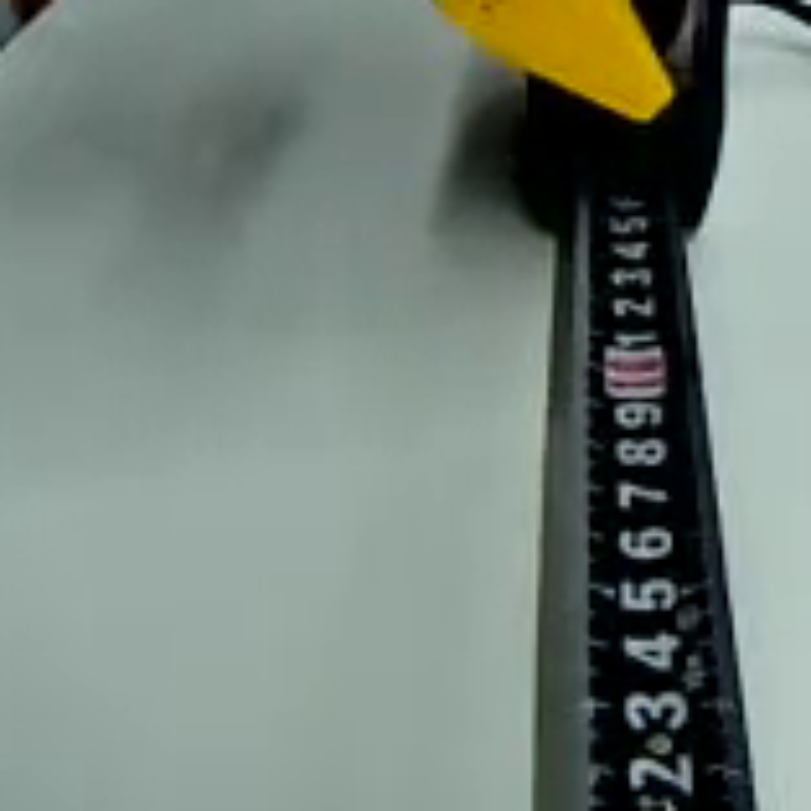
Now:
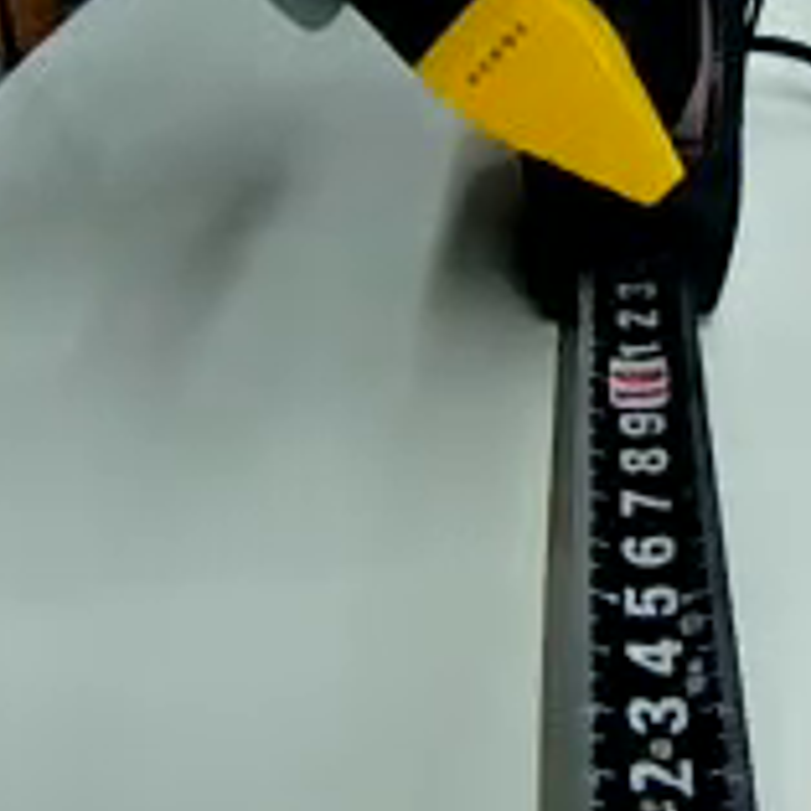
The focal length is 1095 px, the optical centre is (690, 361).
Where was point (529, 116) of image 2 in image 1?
[537, 41]
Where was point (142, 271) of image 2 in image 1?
[159, 207]
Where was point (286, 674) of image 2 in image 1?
[308, 565]
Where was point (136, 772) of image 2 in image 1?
[165, 657]
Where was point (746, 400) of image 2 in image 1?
[736, 320]
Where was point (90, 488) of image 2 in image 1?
[116, 403]
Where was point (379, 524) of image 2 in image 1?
[394, 430]
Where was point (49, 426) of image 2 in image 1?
[74, 348]
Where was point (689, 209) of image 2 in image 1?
[684, 142]
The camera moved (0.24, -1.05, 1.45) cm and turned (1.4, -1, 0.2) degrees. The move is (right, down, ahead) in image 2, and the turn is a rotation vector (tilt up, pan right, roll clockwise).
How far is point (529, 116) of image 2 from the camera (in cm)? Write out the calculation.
Match in image 1: (537, 41)
Lens distortion: too large to triangulate
Depth by eye ≈ 18.6 cm
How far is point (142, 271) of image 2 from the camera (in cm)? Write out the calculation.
Match in image 1: (159, 207)
Lens distortion: too large to triangulate
Depth by eye ≈ 23.8 cm
